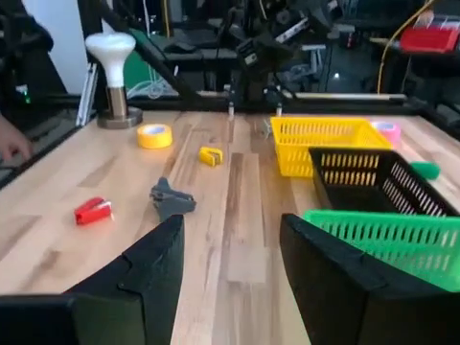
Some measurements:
Q1. Estimate the true distance between the remover located at (173, 197) and the red stapler located at (93, 211).
(A) 0.152m
(B) 0.094m
A1. B

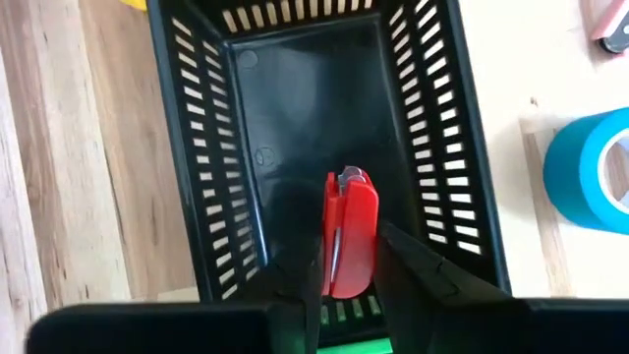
Q2. Estimate the true distance between the black bin located at (324, 147) and the red stapler located at (350, 236).
(A) 0.207m
(B) 0.084m
(C) 0.132m
(D) 0.325m
A2. B

